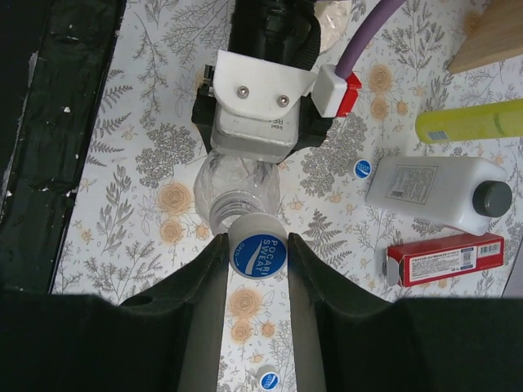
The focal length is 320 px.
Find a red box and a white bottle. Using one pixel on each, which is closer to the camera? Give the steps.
Red box: at (423, 261), depth: about 46.4 cm
White bottle: at (458, 192), depth: about 32.2 cm
Compare the depths: 32.2 < 46.4
Closer to the camera: white bottle
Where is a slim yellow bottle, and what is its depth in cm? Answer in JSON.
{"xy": [494, 120], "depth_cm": 36.1}
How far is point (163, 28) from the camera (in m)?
0.370
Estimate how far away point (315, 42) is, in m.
0.222
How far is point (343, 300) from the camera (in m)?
0.075
